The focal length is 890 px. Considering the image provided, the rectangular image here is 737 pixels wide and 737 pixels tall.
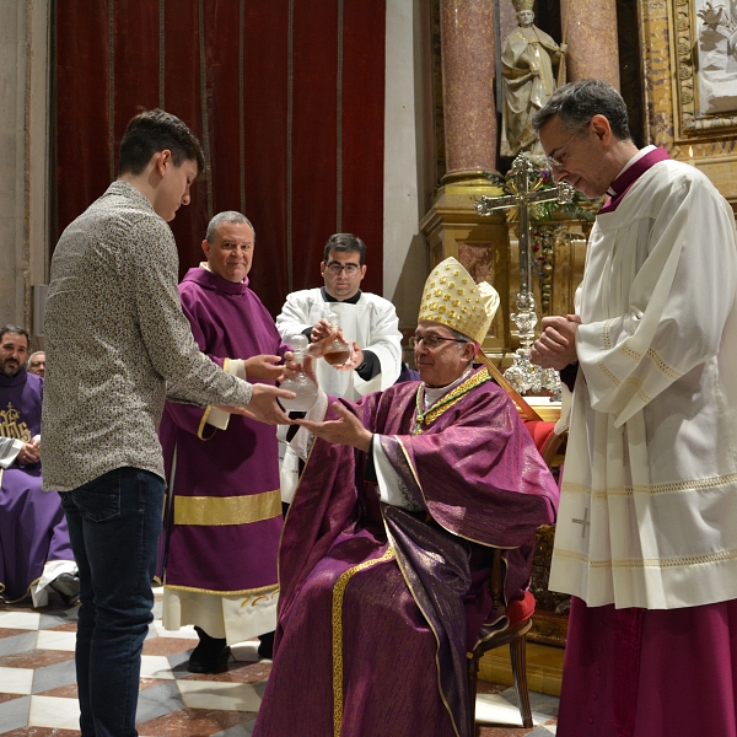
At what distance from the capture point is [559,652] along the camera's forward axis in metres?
3.37

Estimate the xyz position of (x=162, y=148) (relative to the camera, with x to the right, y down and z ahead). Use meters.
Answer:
(-0.55, -0.58, 2.36)

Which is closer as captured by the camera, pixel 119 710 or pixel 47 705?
pixel 119 710

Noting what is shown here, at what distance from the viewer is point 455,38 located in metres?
6.35

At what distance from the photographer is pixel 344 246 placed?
460 centimetres

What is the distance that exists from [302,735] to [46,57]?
568 cm

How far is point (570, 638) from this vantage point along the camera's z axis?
2287mm

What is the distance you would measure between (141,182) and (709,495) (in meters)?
1.62

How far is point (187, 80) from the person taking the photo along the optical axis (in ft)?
22.2

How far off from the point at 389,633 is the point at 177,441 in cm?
144

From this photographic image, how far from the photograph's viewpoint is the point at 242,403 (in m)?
2.42

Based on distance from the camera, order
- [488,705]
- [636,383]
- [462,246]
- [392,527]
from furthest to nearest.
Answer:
[462,246]
[488,705]
[392,527]
[636,383]

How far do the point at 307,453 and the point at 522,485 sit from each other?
70cm

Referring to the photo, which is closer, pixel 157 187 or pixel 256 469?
pixel 157 187

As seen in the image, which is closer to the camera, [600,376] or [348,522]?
[600,376]

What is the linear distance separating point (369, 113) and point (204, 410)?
4285 mm

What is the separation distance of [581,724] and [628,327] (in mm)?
1004

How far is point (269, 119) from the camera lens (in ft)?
22.6

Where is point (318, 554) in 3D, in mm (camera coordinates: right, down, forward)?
(-151, 566, 2705)

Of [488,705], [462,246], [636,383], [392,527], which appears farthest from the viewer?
[462,246]

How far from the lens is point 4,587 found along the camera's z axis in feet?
15.7

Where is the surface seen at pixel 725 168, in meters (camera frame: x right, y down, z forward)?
(2.37, -1.32, 5.90)

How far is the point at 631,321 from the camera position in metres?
2.06
